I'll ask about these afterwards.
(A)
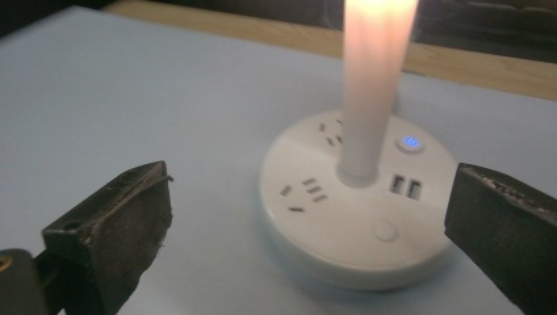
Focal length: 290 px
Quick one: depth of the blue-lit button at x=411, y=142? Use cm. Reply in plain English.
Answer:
The depth of the blue-lit button at x=411, y=142 is 17.4 cm.
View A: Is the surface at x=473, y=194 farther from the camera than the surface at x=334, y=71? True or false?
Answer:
False
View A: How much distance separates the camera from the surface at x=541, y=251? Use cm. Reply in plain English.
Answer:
The surface at x=541, y=251 has a depth from the camera of 6.2 cm.
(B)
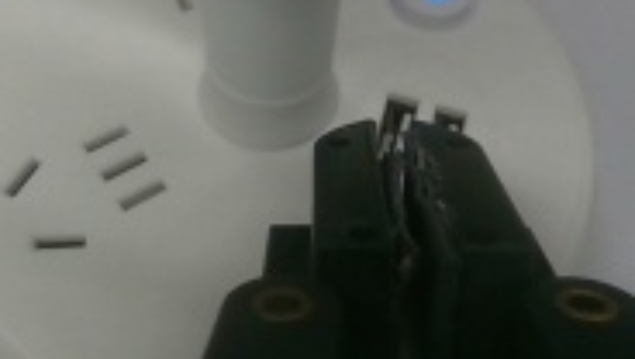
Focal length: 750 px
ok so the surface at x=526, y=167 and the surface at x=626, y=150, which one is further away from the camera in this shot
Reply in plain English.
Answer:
Given the surface at x=526, y=167 and the surface at x=626, y=150, the farther one from the lens is the surface at x=626, y=150.
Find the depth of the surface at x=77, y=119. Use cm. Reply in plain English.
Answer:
The camera sees the surface at x=77, y=119 at a depth of 12.5 cm.
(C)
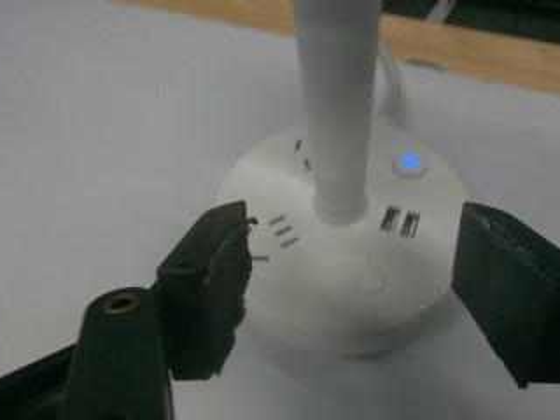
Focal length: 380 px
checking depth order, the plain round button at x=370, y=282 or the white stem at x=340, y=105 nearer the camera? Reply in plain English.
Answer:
Between the plain round button at x=370, y=282 and the white stem at x=340, y=105, the lens is nearest to the white stem.
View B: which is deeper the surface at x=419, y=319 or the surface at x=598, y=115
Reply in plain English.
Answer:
For the surface at x=419, y=319 versus the surface at x=598, y=115, the deeper object is the surface at x=598, y=115.
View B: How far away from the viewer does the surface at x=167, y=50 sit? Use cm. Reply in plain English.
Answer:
Judging by eye, the surface at x=167, y=50 is 13.4 cm from the camera.
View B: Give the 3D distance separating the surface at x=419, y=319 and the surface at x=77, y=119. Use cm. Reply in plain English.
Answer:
The vector from the surface at x=419, y=319 to the surface at x=77, y=119 has a length of 7.0 cm.
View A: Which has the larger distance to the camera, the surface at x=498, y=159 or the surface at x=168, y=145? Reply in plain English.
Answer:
For the surface at x=498, y=159 versus the surface at x=168, y=145, the deeper object is the surface at x=168, y=145.
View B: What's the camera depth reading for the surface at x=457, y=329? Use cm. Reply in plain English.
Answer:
From the lens, the surface at x=457, y=329 is about 7.7 cm away.
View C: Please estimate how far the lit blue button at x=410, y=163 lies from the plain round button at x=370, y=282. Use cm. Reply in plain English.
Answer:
Measured point to point, the lit blue button at x=410, y=163 and the plain round button at x=370, y=282 are 6.4 cm apart.
